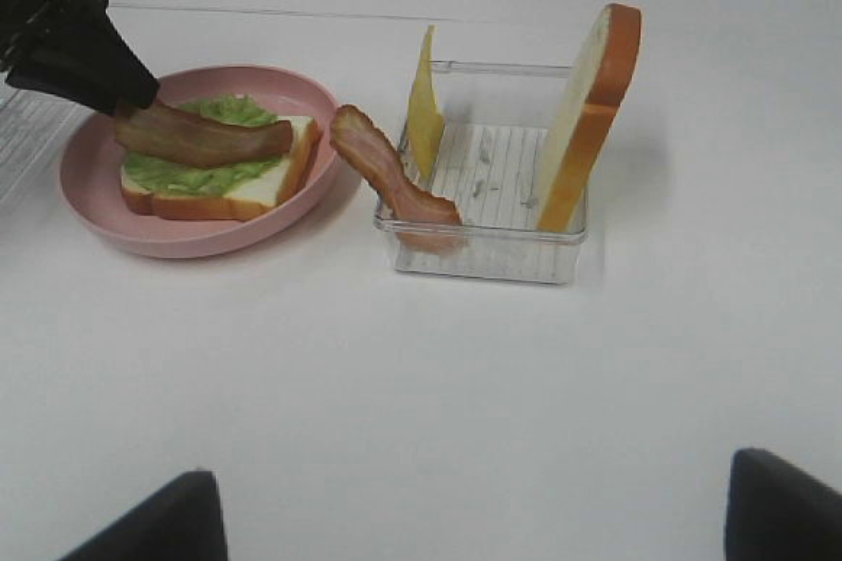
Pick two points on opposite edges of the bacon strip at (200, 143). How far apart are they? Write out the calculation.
Physical size ≈ 3.3 cm
Endpoints: (197, 165), (205, 118)
Size in pixels = √((205 - 197)² + (165 - 118)²) = 48 px
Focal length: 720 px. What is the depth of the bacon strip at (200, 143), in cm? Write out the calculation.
Depth = focal length × physical size / size in pixels = 720 × 3.3 / 48 = 49.5 cm
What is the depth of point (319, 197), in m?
0.516
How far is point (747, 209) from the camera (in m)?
0.513
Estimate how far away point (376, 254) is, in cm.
49.5
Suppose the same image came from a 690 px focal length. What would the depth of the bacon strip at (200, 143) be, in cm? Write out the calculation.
Depth = focal length × physical size / size in pixels = 690 × 3.3 / 48 = 47.4 cm
